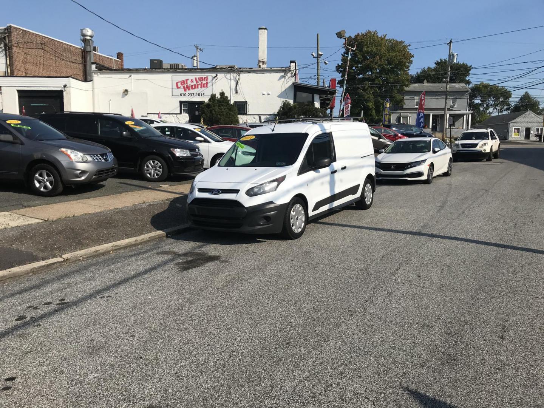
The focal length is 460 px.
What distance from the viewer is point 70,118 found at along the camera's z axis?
13.0 m

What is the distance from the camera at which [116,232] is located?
25.4 ft

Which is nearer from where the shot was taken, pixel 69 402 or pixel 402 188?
pixel 69 402

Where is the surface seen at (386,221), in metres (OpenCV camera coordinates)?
(2.27, 0.35, 9.14)

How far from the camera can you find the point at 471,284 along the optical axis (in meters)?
5.50

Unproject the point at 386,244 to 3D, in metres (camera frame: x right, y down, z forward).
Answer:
(1.82, 0.65, 7.32)

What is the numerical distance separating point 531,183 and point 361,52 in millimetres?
52036

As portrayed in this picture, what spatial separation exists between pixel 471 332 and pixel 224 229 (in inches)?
162

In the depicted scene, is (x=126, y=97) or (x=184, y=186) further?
(x=126, y=97)

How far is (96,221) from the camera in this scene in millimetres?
8102

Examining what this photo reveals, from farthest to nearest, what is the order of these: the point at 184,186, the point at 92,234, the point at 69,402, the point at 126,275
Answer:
the point at 184,186
the point at 92,234
the point at 126,275
the point at 69,402

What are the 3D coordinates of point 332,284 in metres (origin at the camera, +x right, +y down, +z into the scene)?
(0.72, 0.96, 5.49)

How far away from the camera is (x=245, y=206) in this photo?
23.2ft

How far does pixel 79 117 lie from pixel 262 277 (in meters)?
9.61

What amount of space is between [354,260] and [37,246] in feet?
15.1

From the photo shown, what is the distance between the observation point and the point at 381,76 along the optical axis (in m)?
63.8

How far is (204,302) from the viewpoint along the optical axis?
493 centimetres

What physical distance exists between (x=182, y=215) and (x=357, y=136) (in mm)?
4125

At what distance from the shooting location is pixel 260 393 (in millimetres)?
3225

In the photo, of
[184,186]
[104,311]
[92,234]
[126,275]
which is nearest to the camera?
[104,311]

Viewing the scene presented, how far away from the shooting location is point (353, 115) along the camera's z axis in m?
65.1

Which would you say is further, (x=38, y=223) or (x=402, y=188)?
(x=402, y=188)

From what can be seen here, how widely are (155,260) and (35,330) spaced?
2.41 metres
